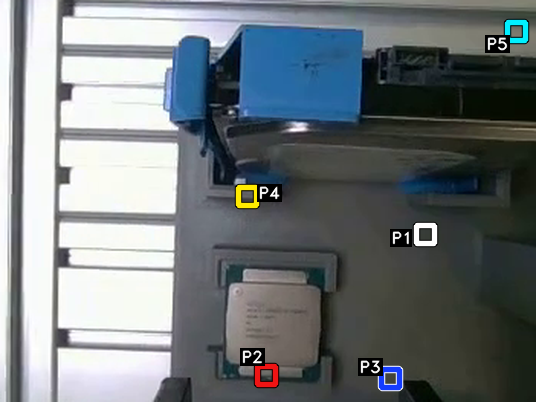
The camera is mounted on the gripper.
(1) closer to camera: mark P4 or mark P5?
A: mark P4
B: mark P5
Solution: A: mark P4
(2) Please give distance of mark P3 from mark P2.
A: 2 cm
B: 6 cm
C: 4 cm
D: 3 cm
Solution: B: 6 cm
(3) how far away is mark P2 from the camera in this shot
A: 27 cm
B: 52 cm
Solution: A: 27 cm
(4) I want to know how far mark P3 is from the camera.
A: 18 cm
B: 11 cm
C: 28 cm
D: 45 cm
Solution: C: 28 cm
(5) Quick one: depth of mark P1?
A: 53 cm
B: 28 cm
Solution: B: 28 cm
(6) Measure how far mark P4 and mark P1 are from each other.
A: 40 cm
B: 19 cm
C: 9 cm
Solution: C: 9 cm
